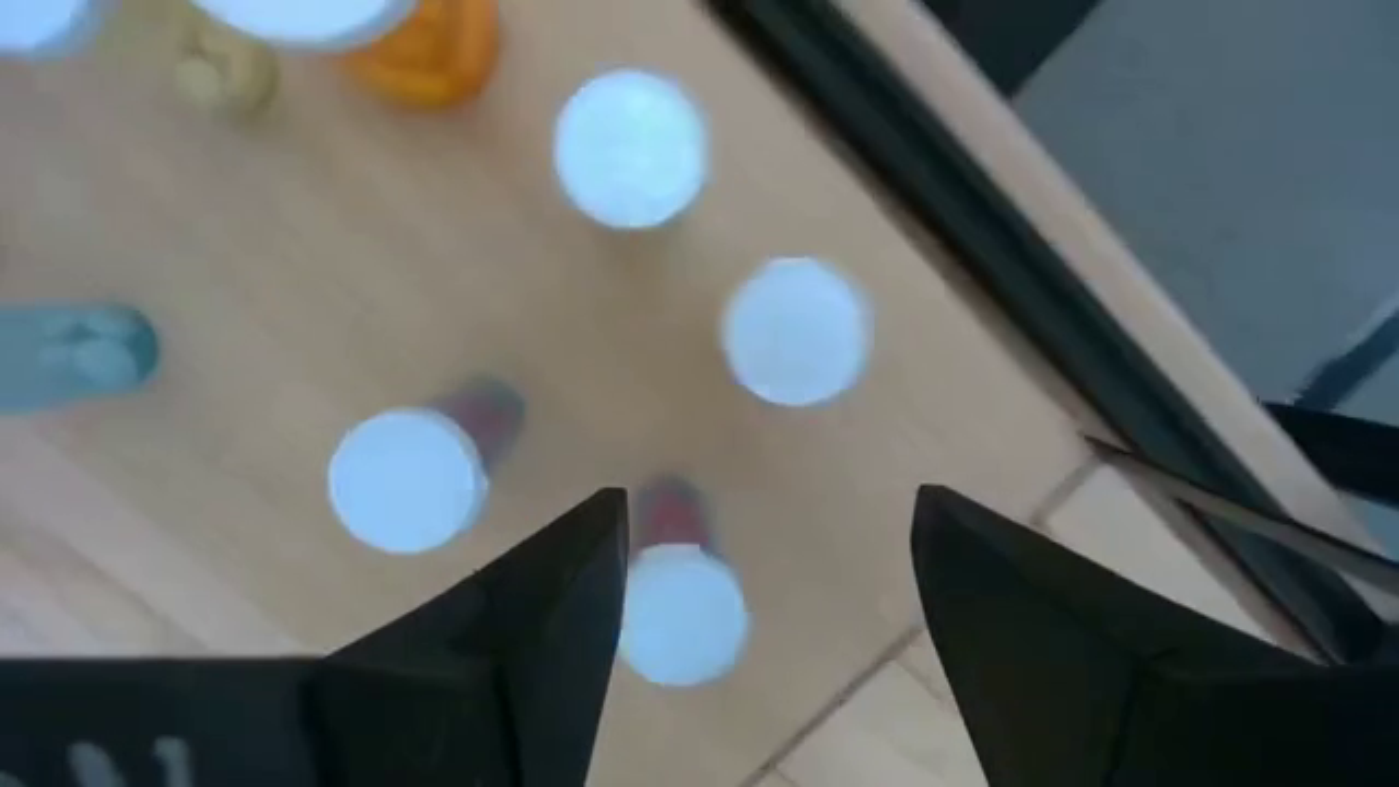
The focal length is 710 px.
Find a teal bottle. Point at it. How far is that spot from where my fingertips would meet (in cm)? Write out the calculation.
Where the fingertips would meet: pixel (773, 515), depth: about 10.9 cm
Teal bottle: pixel (79, 348), depth: about 16.0 cm
Ahead = object depth - fingertip depth = 16.0 - 10.9 = 5.1 cm
Right of the fingertips: about -15.3 cm
Down from the fingertips: about -2.9 cm
Distance = sqrt(ahead^2 + right^2 + down^2) = sqrt(5.1^2 + (-15.3)^2 + (-2.9)^2) = 16.4 cm
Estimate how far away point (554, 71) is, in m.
0.176
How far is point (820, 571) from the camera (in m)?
0.204
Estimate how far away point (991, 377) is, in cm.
19.7
